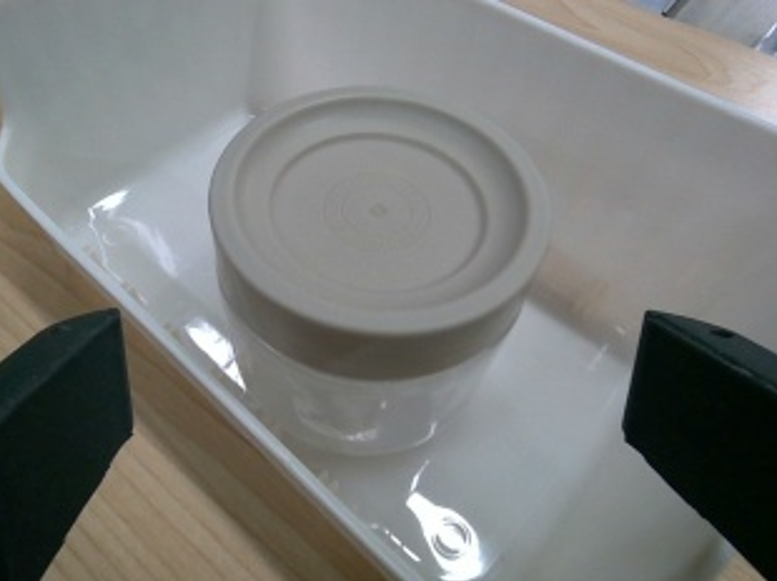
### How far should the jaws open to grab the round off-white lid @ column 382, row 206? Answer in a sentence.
The breadth of the round off-white lid @ column 382, row 206 is about 2.9 in.

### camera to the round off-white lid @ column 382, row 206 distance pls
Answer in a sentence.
Along the camera's viewing axis, the round off-white lid @ column 382, row 206 is 5.2 in out.

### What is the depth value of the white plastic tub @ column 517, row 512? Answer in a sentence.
Relative to the camera, the white plastic tub @ column 517, row 512 sits at a depth of 6.8 in.

